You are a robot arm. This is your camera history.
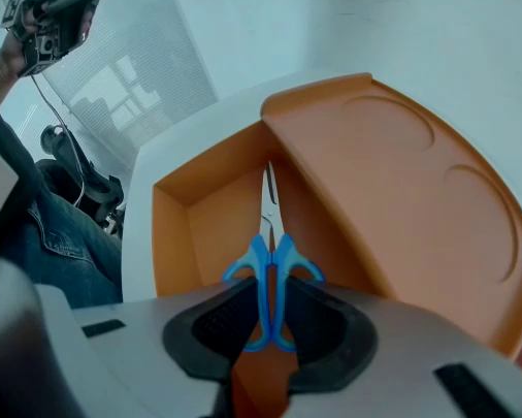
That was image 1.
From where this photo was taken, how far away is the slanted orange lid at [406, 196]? About 0.073 meters from the camera.
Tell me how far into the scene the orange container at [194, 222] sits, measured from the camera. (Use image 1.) It's roughly 0.175 meters from the lens.
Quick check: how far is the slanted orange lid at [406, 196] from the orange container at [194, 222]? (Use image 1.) ~0.197 meters
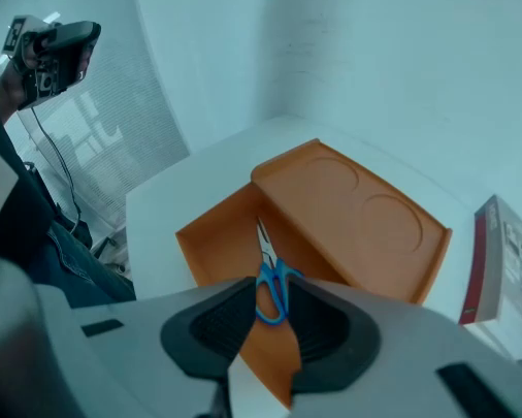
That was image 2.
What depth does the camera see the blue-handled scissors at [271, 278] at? 0.189 meters from the camera.
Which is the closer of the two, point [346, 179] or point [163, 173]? Point [346, 179] sits closer.
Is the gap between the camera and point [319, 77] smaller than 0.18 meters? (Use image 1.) No.
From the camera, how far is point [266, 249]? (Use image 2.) Approximately 0.215 meters.
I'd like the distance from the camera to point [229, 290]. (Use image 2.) About 0.082 meters from the camera.
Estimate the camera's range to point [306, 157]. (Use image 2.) About 0.231 meters from the camera.
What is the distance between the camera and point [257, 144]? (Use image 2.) Point [257, 144] sits about 0.408 meters away.
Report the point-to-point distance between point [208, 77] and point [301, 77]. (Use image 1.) It's about 0.739 meters.
